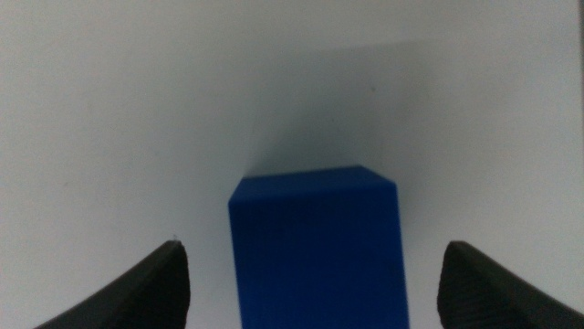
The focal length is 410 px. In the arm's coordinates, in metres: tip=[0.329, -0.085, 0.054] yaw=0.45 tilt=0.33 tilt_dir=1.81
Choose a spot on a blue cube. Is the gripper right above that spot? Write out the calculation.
Blue cube: pixel (315, 246)
Spot straight below the gripper: (311, 278)
Error right in the image ≈ -0.001 m
Error up in the image ≈ 0.010 m
Image right, in the arm's axes = (cos(yaw), sin(yaw)) = (cos(0.45), sin(0.45)) = (0.900, 0.435)
Image up, in the arm's axes = (-sin(yaw), cos(yaw)) = (-0.435, 0.900)
Move = error right * image right + error up * image up = -0.001 * (0.900, 0.435) + 0.010 * (-0.435, 0.900) = (-0.005, 0.009) m
New position = tip + move = (0.329, -0.085) + (-0.005, 0.009) = (0.324, -0.076) m
Length of the move = sqrt((-0.005)^2 + 0.009^2) = 0.010 m
Lined up (within 0.02 m)? 0.010 < 0.02, so yes
